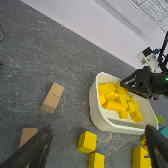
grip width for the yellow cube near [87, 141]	4 centimetres
